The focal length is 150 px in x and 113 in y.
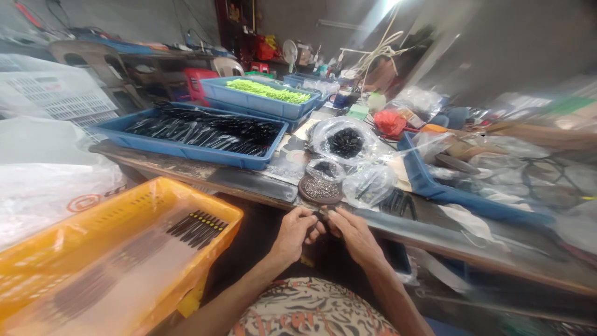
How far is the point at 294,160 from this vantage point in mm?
481

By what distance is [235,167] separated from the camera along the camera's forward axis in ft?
1.33

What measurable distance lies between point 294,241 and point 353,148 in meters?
0.42

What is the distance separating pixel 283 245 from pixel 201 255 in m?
0.27

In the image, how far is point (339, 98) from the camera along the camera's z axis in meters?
0.99

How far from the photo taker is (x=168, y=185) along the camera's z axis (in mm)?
507

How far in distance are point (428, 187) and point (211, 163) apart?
1.925ft

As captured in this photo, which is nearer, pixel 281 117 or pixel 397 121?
pixel 281 117

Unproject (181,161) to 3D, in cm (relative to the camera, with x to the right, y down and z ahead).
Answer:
(-30.4, -2.6, 39.6)

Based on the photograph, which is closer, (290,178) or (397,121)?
(290,178)

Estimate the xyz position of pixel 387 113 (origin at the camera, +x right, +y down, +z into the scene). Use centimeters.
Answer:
(55.1, -43.0, 86.9)

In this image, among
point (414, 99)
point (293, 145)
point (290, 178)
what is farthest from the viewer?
point (414, 99)

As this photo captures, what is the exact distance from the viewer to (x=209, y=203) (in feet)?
1.55

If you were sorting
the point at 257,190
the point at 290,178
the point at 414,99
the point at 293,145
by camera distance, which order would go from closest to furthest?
the point at 257,190
the point at 290,178
the point at 293,145
the point at 414,99

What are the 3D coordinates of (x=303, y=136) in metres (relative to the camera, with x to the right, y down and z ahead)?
(0.036, -0.181, 0.621)

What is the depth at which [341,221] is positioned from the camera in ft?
0.80

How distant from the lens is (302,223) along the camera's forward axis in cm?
24.4

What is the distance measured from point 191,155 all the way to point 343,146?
452 millimetres

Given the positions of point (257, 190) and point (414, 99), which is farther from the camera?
point (414, 99)

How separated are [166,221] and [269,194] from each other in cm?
56.7

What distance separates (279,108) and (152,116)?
390 mm

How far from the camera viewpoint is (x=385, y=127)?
0.85 m

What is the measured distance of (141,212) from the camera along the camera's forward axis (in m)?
0.50
